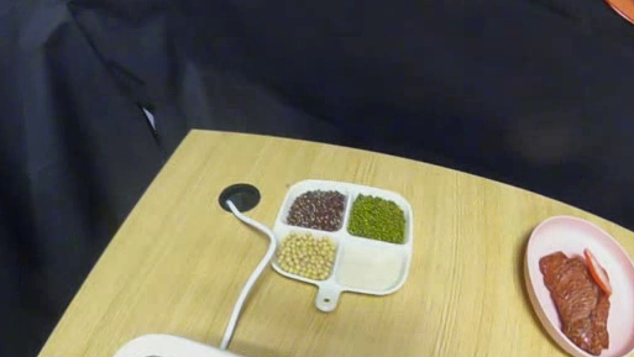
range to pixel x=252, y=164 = 60.4 cm
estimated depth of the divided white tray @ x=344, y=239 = 45.9 cm
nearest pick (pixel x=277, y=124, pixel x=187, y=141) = pixel x=187, y=141
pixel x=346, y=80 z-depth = 68.1 cm
